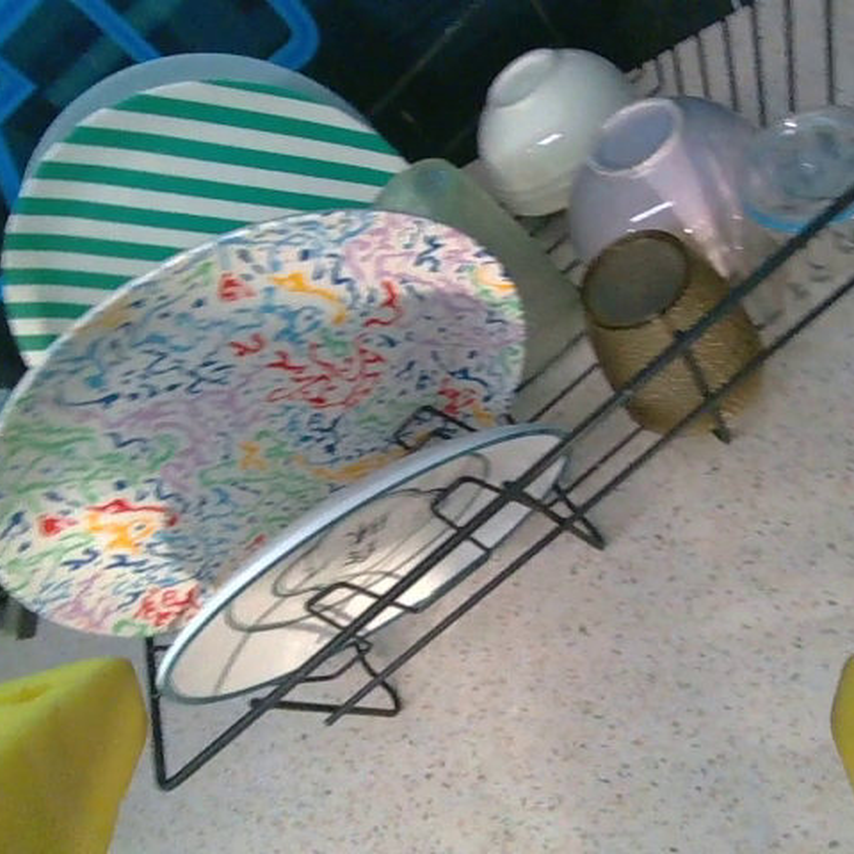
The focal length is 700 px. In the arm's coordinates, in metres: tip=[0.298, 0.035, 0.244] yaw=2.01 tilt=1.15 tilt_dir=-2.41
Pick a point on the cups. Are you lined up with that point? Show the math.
Cups: pixel (660, 161)
Where the gripper would land if lowered vertically: (832, 829)
Offset right in the image ≈ 0.017 m, after correcting for the viewing angle (in raw pixels, the point is left of the landing spot)
Offset up in the image ≈ 0.271 m
Image right, in the arm's axes = (cos(yaw), sin(yaw)) = (cos(2.01), sin(2.01)) = (-0.425, 0.905)
Image up, in the arm's axes = (-sin(yaw), cos(yaw)) = (-0.905, -0.425)
Move = offset right × image right + offset up × image up = 0.017 × (-0.425, 0.905) + 0.271 × (-0.905, -0.425) = (-0.252, -0.100) m
New position = tip + move = (0.298, 0.035) + (-0.252, -0.100) = (0.046, -0.065) m
Distance to move = √((-0.252)² + (-0.100)²) = 0.271 m
Lined up (within 0.02 m)? 0.271 ≥ 0.02, so no
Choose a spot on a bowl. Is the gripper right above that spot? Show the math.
Bowl: pixel (554, 107)
Where the gripper would land if lowered vertically: (832, 829)
Offset right in the image ≈ -0.037 m
Offset up in the image ≈ 0.378 m
Image right, in the arm's axes = (cos(yaw), sin(yaw)) = (cos(2.01), sin(2.01)) = (-0.425, 0.905)
Image up, in the arm's axes = (-sin(yaw), cos(yaw)) = (-0.905, -0.425)
Move = offset right × image right + offset up × image up = -0.037 × (-0.425, 0.905) + 0.378 × (-0.905, -0.425) = (-0.326, -0.194) m
New position = tip + move = (0.298, 0.035) + (-0.326, -0.194) = (-0.028, -0.159) m
Distance to move = √((-0.326)² + (-0.194)²) = 0.379 m
Lined up (within 0.02 m)? 0.379 ≥ 0.02, so no
